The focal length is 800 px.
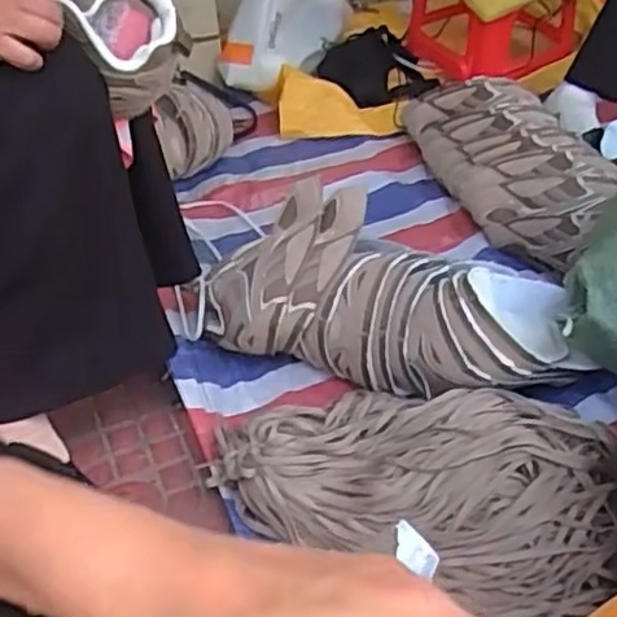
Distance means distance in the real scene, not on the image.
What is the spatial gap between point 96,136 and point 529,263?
740 millimetres

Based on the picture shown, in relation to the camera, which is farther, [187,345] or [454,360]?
[187,345]

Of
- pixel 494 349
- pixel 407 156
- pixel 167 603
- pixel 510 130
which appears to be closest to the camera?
pixel 167 603

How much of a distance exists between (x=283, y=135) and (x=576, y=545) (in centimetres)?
105.4

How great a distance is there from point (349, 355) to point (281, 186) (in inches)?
19.03

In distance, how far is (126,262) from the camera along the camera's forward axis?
81.4cm

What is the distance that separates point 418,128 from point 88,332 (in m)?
0.875

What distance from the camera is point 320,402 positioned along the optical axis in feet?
3.386

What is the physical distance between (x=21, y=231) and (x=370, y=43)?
120.3 centimetres

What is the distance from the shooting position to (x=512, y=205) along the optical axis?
123.5 cm

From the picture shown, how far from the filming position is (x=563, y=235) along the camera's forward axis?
117.5 centimetres

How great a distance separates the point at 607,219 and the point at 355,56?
0.942 meters

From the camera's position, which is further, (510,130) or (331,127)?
(331,127)

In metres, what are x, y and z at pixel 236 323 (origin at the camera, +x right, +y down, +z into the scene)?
(-0.089, 0.018, 1.014)

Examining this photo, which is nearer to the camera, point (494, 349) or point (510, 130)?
point (494, 349)

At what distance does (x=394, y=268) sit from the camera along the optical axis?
102.9 centimetres

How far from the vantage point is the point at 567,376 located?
974mm

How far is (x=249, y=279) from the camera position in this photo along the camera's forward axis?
104.3 cm

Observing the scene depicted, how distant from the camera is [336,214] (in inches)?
41.84

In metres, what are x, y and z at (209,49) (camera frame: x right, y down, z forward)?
(-0.204, -0.539, 1.680)

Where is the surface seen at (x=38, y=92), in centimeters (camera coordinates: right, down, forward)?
(-23.0, -18.5, 70.8)

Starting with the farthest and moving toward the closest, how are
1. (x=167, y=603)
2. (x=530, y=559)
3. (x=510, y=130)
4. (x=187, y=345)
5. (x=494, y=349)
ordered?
(x=510, y=130), (x=187, y=345), (x=494, y=349), (x=530, y=559), (x=167, y=603)

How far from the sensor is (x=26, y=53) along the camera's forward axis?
68.6cm
